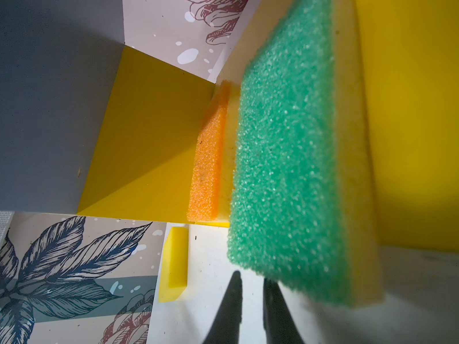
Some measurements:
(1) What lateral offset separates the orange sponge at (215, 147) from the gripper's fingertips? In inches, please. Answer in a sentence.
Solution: The lateral offset of the orange sponge at (215, 147) from the gripper fingertips is 1.1 in to the left.
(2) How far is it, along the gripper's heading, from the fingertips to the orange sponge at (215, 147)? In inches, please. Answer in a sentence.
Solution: Along where the gripper points, the separation between its tips and the orange sponge at (215, 147) is 3.4 in.
